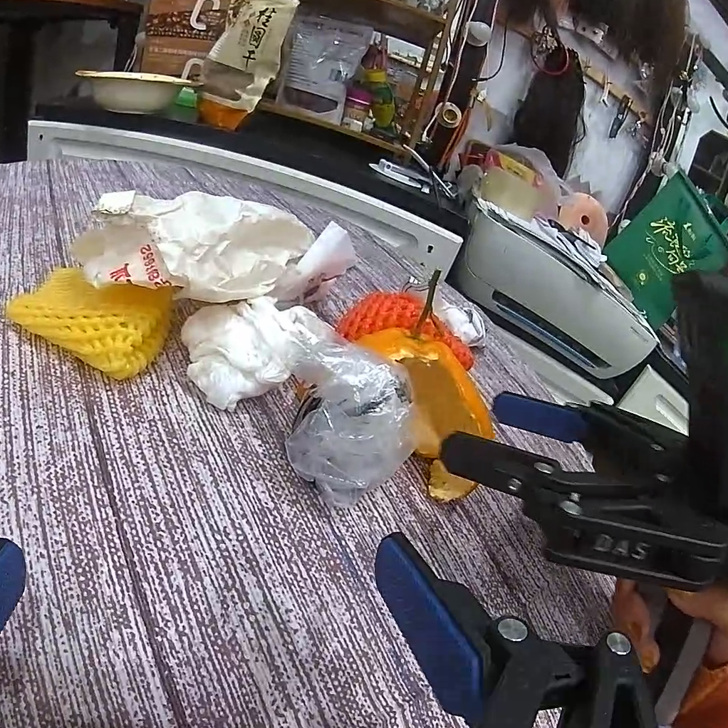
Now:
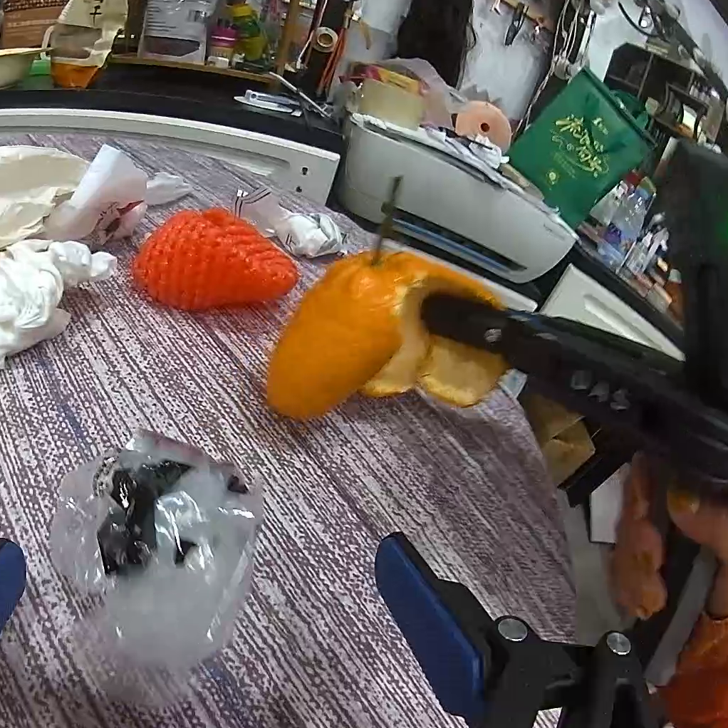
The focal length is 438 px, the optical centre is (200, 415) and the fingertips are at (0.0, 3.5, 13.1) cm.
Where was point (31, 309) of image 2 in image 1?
[278, 365]
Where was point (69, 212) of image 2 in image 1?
[293, 276]
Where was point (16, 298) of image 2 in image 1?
[263, 351]
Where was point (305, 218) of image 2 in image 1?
[459, 311]
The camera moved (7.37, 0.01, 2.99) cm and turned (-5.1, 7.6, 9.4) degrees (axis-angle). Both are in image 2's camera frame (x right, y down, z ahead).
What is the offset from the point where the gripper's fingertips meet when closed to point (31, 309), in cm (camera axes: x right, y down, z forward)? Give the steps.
In image 1: (278, 365)
Lens distortion: too large to triangulate
Depth by eye ~ 16.8 cm
Right of the camera ~ -7.0 cm
Down from the camera ~ -4.4 cm
Offset = (right, down, depth) - fingertips = (-7.0, -4.4, 16.8) - (0.0, 3.5, 13.1) = (-7.0, -7.9, 3.7) cm
Between the fingers? no
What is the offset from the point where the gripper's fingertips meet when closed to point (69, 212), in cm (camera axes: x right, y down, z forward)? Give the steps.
In image 1: (293, 276)
Lens distortion: too large to triangulate
Depth by eye ~ 19.8 cm
Right of the camera ~ -6.6 cm
Down from the camera ~ -10.3 cm
Offset = (right, down, depth) - fingertips = (-6.6, -10.3, 19.8) - (0.0, 3.5, 13.1) = (-6.6, -13.8, 6.7) cm
Between the fingers? no
